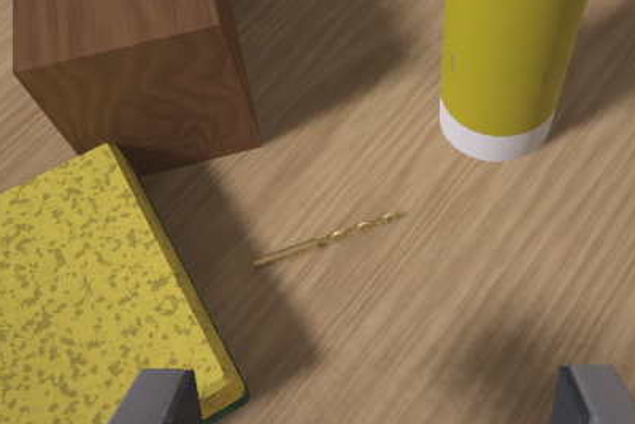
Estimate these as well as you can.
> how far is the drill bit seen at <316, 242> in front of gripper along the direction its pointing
3.7 in
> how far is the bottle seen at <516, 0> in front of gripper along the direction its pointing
3.2 in
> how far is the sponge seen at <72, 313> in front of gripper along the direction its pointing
2.3 in
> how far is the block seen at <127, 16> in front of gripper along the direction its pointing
4.1 in
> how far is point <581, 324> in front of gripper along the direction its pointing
2.7 in
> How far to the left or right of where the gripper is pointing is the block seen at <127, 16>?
left: 3.0 in
